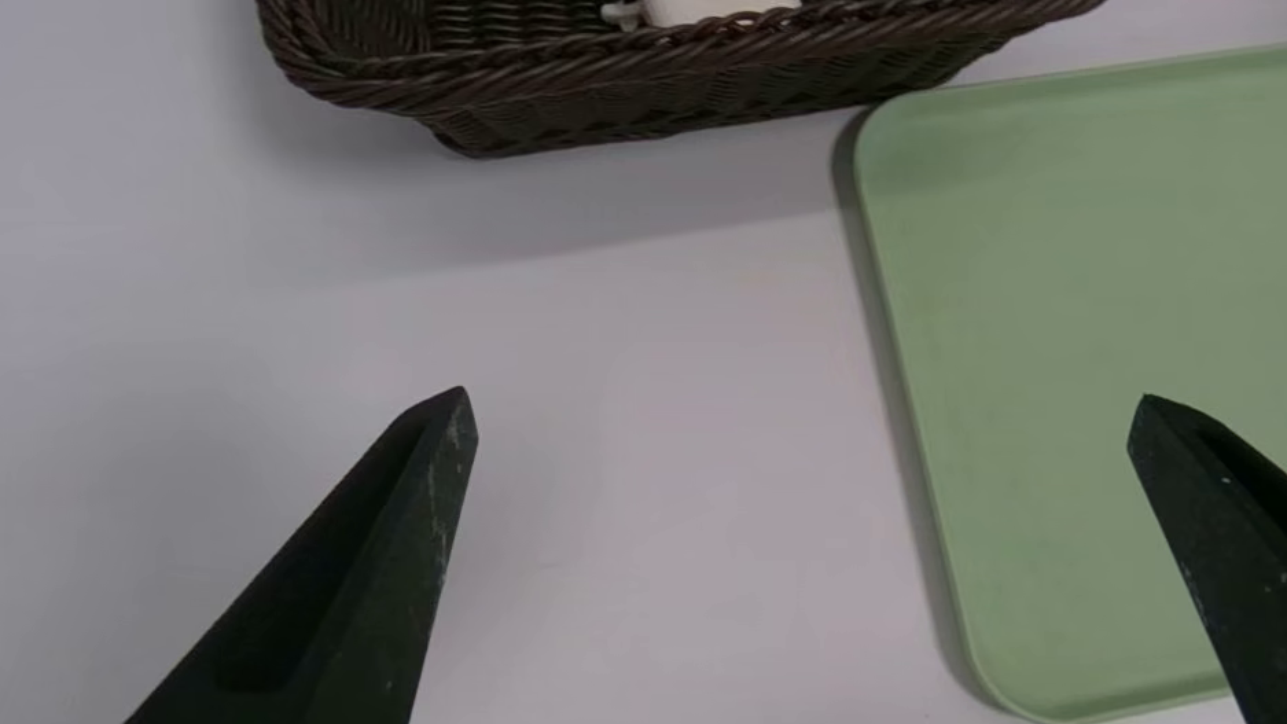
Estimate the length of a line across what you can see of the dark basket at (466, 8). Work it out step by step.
Actual size ≈ 26.6 cm
Edge pixels: (271, 50), (995, 50)
Apparent size = 995 − 271 = 724 px
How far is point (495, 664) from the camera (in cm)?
33.3
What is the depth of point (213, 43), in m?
0.397
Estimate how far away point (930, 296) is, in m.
0.375
